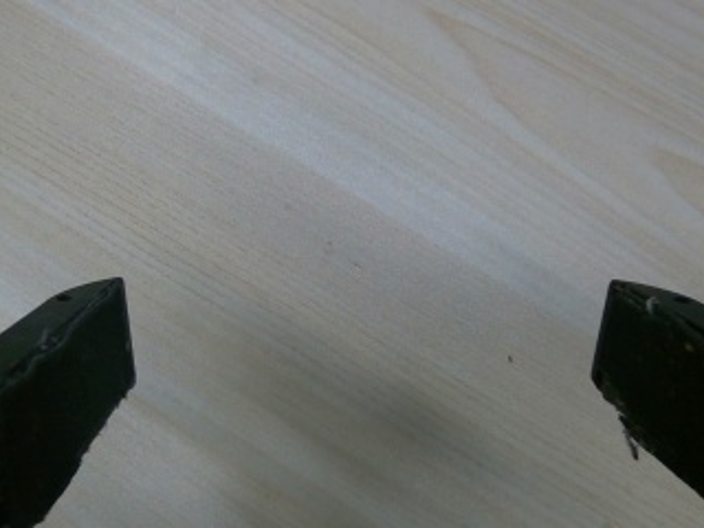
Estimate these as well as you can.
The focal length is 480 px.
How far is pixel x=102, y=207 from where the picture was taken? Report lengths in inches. 5.3 inches
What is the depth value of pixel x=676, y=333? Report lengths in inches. 2.8 inches
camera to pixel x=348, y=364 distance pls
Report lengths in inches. 5.3 inches
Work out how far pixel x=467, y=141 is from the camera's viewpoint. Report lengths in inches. 6.0 inches
